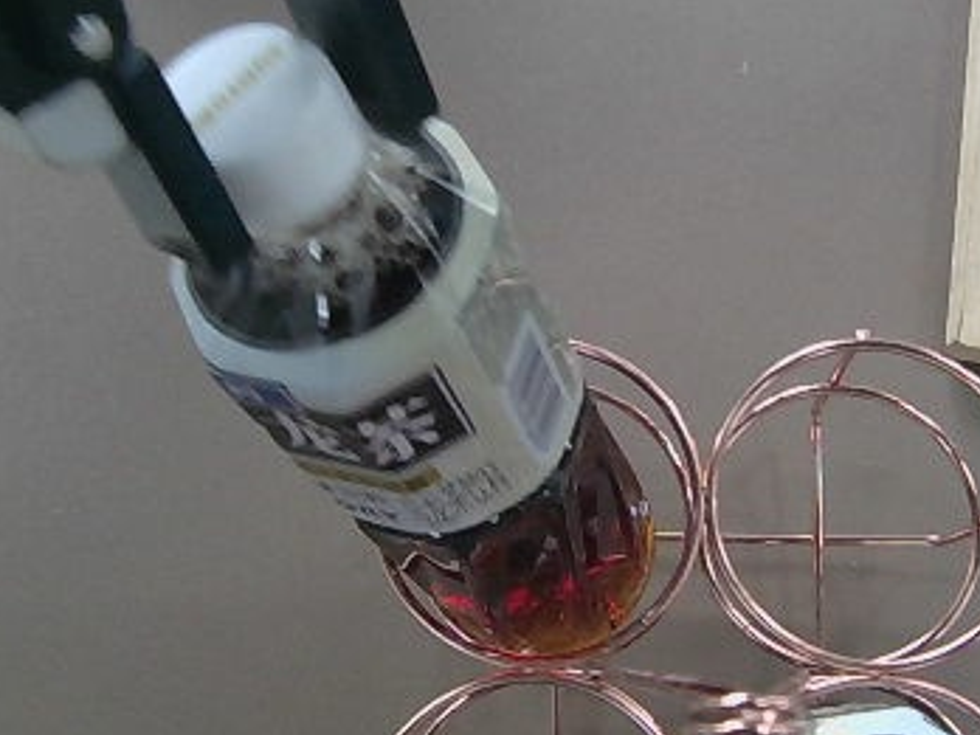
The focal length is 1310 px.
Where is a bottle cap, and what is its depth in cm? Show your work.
Position in the image: (280, 128)
Edge pixels: (225, 29), (328, 213)
Span in pixels = sqrt((328 - 225)^2 + (213 - 29)^2) = 211 px
Physical span: about 3.5 cm
Depth = focal length * physical span / span in pixels = 1310 * 3.5 / 211 = 21.7 cm
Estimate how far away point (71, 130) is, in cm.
17.9
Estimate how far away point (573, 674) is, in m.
0.433
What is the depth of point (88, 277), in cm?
49.4
